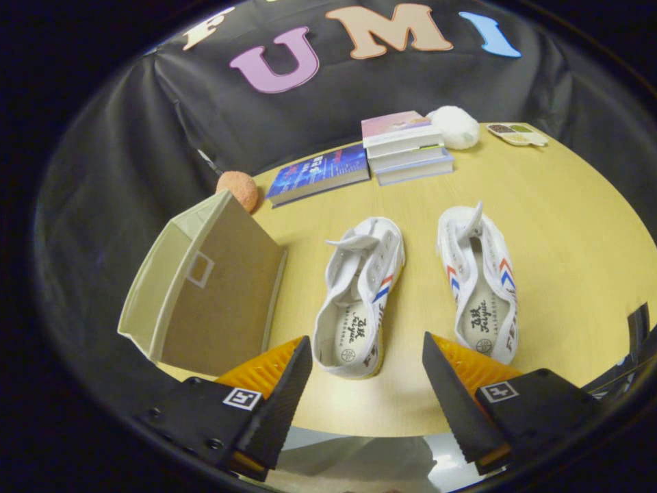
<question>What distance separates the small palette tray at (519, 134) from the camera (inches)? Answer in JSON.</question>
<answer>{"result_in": 15.3}</answer>
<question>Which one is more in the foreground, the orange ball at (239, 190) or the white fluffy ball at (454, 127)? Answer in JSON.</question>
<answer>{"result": "white fluffy ball"}</answer>
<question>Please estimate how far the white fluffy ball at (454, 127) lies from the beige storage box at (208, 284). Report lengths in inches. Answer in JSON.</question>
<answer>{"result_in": 23.3}</answer>
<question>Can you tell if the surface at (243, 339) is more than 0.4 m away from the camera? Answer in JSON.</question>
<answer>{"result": false}</answer>
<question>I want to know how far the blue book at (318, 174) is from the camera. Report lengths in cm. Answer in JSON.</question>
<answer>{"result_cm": 53.1}</answer>
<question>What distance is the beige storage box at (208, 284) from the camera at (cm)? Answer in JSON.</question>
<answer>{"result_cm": 25.0}</answer>
